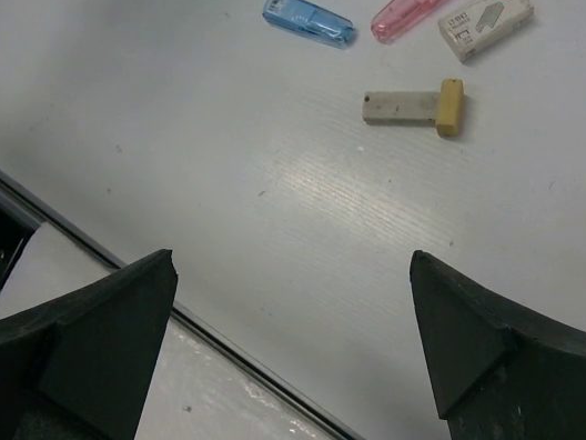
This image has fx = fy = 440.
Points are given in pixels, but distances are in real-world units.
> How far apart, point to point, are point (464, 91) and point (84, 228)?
346 millimeters
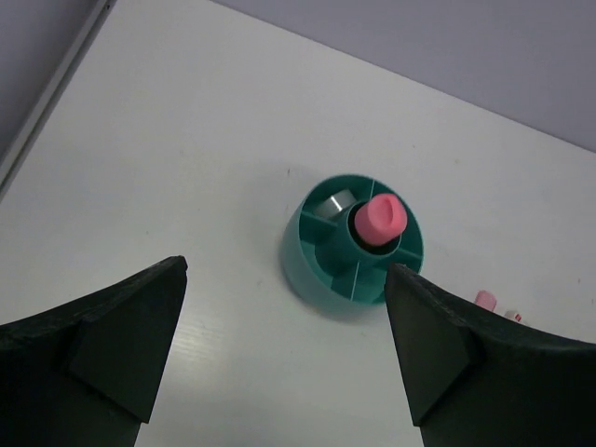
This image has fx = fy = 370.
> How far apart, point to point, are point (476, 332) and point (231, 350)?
359 millimeters
